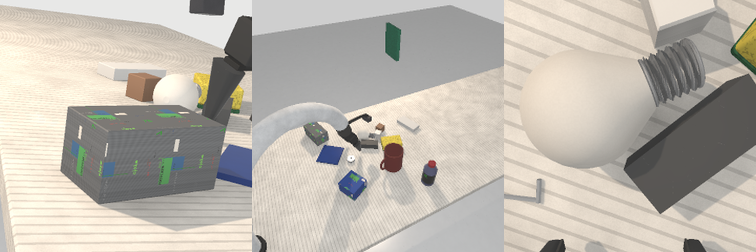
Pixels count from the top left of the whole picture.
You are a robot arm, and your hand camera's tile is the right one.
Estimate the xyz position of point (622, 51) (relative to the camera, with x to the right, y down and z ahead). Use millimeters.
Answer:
(-4, -47, 130)

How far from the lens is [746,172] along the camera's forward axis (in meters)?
0.131

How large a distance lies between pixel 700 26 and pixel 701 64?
40 mm

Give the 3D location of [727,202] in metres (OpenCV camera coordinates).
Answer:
(0.069, 0.055, 0.133)

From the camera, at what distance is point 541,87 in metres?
0.079

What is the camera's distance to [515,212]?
144 millimetres

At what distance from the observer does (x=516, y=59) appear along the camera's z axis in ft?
0.443

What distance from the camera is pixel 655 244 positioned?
139 mm

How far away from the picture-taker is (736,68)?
12.6 cm

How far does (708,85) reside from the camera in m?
0.128

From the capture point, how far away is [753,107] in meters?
0.101

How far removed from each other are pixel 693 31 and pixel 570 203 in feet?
0.454
